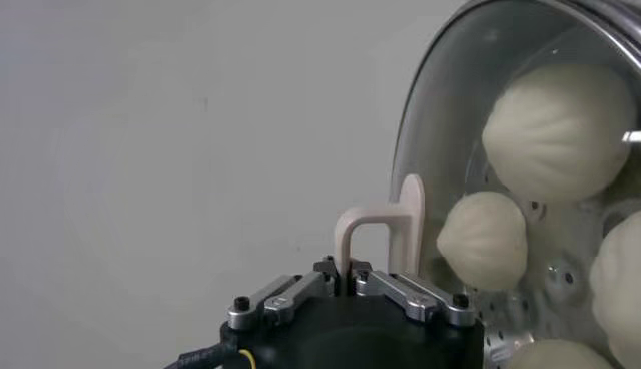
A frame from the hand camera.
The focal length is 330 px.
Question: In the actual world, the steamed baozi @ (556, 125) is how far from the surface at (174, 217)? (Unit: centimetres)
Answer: 49.9 centimeters

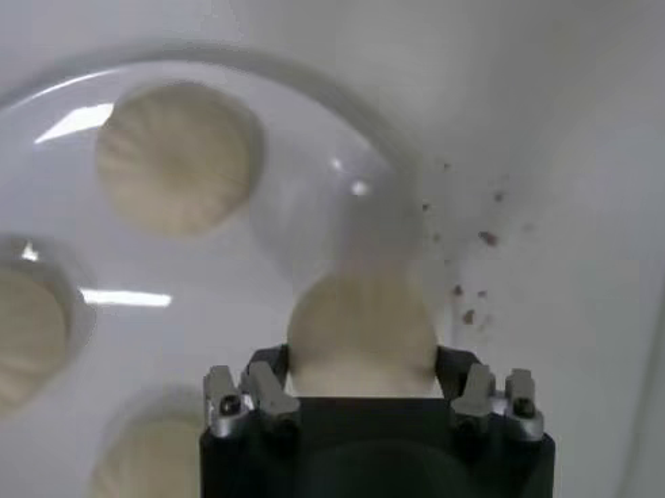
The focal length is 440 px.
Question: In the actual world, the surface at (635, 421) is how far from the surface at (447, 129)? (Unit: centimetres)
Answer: 30.3 centimeters

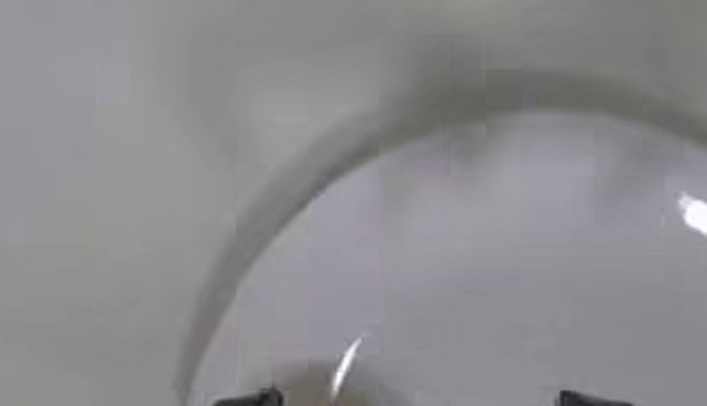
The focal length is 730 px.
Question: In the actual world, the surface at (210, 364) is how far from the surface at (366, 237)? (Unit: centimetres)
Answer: 8.5 centimeters

